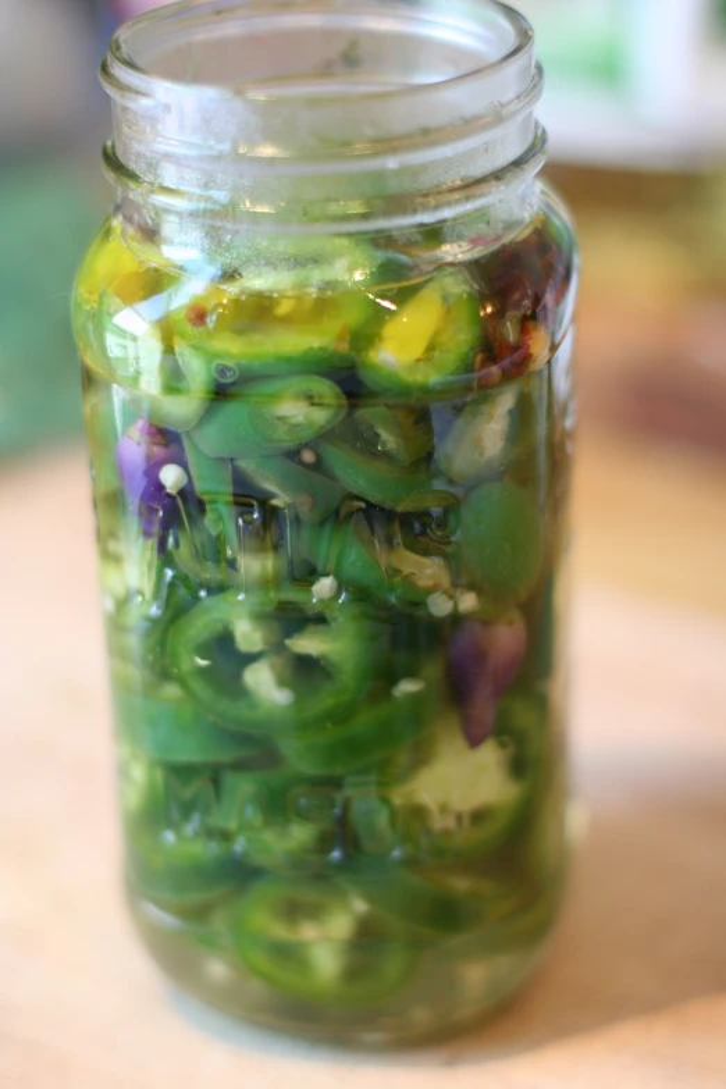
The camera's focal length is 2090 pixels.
Q: Distance from camera: which is greater, pixel column 684, row 611 or the pickled jalapeno slice at column 274, row 658? Format: JSON
A: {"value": "pixel column 684, row 611"}
Q: Please give distance of pixel column 474, row 17 from the pickled jalapeno slice at column 274, row 658. (in centimeters) Format: JSON
A: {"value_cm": 11}
Q: Can you measure pixel column 673, row 605 to pixel column 693, row 665 (centimeters)? Format: JSON
A: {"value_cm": 3}
Q: Identify whichever of pixel column 673, row 605 and pixel column 474, row 17 lies farther from the camera. Format: JSON
A: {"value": "pixel column 673, row 605"}
